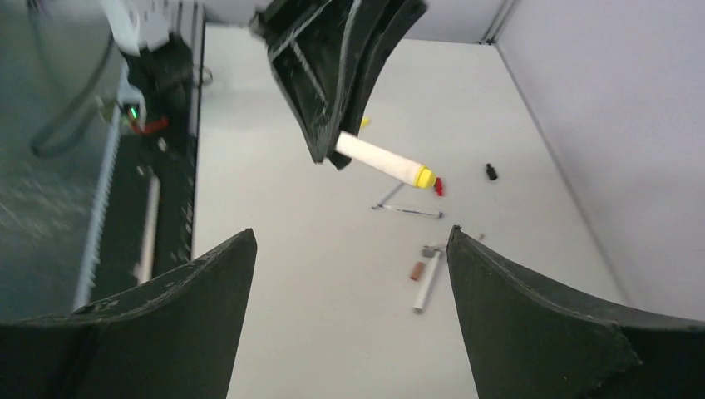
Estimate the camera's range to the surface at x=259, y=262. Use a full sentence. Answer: Along the camera's viewing axis, the surface at x=259, y=262 is 20.7 inches out.
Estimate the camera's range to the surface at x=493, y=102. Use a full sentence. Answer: Along the camera's viewing axis, the surface at x=493, y=102 is 32.1 inches out.
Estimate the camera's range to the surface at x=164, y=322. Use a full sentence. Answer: Along the camera's viewing axis, the surface at x=164, y=322 is 3.0 inches out.
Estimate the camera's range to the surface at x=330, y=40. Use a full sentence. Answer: Along the camera's viewing axis, the surface at x=330, y=40 is 9.1 inches out.
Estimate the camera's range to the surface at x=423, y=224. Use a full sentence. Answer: Along the camera's viewing axis, the surface at x=423, y=224 is 24.1 inches out.
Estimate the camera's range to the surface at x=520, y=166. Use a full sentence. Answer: Along the camera's viewing axis, the surface at x=520, y=166 is 28.7 inches out.
